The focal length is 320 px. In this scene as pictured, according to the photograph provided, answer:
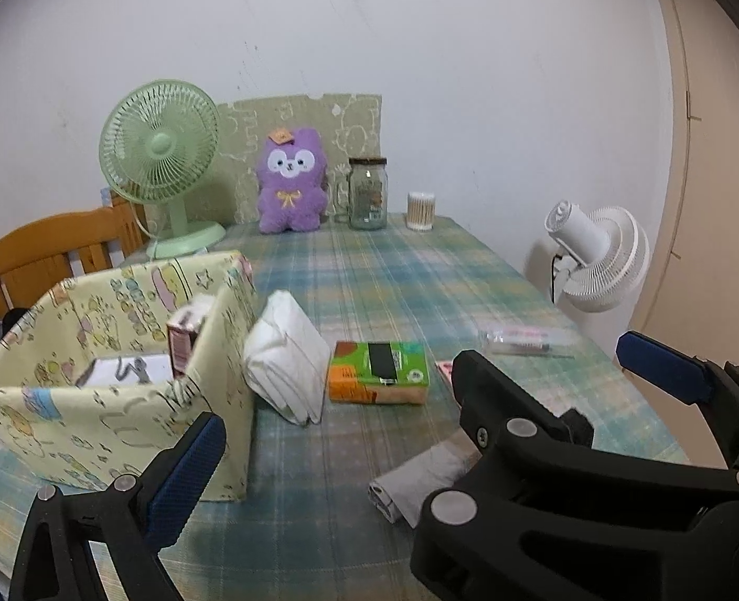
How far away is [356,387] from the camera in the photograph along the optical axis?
0.220 m

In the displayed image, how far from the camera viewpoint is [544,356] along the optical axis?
0.283 metres

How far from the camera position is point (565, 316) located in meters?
0.351

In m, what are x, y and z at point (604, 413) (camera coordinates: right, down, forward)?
(0.205, 0.092, 0.212)

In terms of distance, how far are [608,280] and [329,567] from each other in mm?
744

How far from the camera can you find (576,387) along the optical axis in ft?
0.794

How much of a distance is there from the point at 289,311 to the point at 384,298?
0.545 ft

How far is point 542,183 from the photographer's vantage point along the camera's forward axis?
738mm

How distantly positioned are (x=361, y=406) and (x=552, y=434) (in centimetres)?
18.1

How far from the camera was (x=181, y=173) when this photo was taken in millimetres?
438

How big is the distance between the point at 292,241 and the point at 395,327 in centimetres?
31.1

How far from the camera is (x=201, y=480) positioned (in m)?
0.080

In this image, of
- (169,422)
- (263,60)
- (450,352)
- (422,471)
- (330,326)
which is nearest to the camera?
(169,422)

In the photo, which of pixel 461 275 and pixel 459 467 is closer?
pixel 459 467

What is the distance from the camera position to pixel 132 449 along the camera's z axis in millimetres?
112

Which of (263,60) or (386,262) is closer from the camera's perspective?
(386,262)

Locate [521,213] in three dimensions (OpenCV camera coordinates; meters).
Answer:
(0.402, -0.234, 0.771)

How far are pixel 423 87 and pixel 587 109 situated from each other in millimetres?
507

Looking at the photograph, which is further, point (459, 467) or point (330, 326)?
point (330, 326)

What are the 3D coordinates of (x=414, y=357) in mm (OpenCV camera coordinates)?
(34, 43, 241)

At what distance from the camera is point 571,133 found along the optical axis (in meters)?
0.675

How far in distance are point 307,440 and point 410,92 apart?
69.2 cm

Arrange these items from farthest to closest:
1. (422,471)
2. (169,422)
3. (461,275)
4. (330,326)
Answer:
(461,275), (330,326), (422,471), (169,422)
